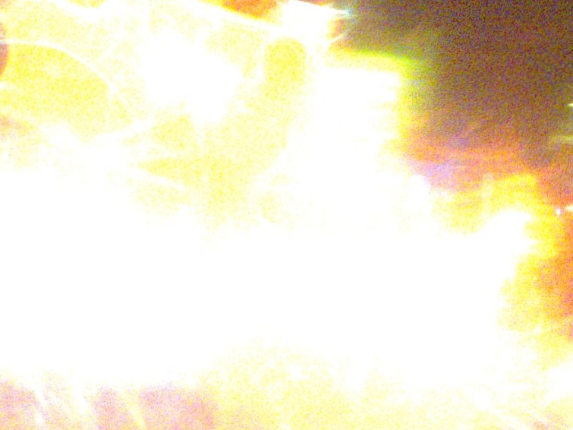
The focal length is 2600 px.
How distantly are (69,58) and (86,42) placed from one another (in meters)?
0.43

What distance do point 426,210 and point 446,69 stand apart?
18.2 feet

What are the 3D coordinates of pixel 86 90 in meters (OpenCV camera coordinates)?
(-3.64, -2.24, 47.26)

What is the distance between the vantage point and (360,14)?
241ft

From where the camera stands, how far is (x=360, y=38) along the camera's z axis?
73.5 m

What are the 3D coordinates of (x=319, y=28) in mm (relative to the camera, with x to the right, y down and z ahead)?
(927, -5209, 73532)

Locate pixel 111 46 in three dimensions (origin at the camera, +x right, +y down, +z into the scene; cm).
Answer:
(-315, -303, 4710)

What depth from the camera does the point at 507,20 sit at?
73276mm

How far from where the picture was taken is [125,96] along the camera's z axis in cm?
4732

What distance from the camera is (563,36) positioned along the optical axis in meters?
73.1

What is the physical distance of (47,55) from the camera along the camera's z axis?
47.1 metres

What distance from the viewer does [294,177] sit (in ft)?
241

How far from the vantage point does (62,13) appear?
47.1 metres

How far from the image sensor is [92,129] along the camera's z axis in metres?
47.3
